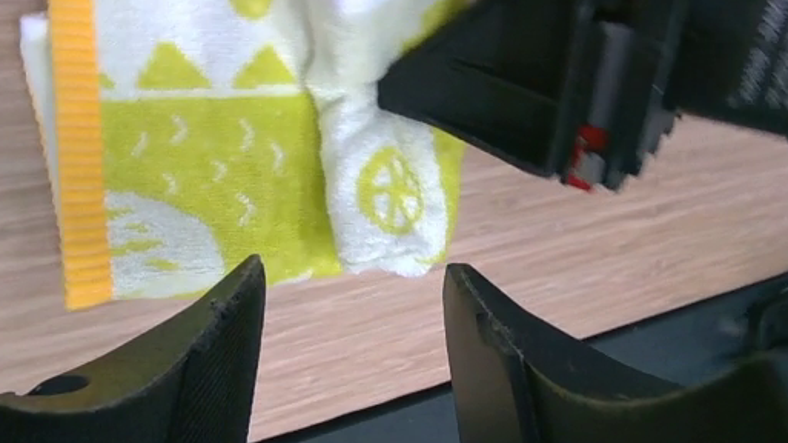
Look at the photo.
Query: Which way is the towel @ (206, 54) from the fingertips, left or right, and how far?
Result: 5.5 centimetres to the left
Query: In the approach direction, what's the distance between the fingertips and the towel @ (206, 54)?
Result: ~9.5 centimetres
